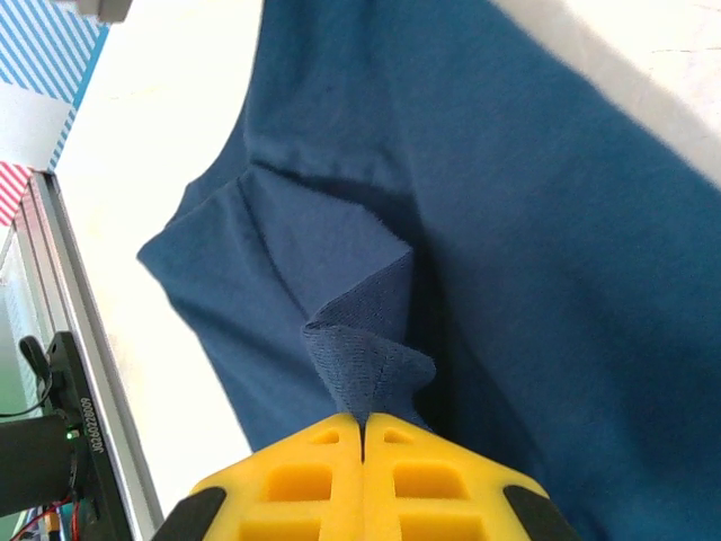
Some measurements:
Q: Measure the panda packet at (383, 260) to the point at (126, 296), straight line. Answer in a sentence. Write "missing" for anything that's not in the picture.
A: missing
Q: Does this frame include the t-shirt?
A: yes
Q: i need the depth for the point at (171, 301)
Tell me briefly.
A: Looks like 9.2 inches.
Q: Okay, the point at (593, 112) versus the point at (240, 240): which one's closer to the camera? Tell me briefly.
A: The point at (593, 112).
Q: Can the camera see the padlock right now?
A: no
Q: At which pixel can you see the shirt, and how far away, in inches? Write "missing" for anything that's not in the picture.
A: (530, 259), 5.5 inches
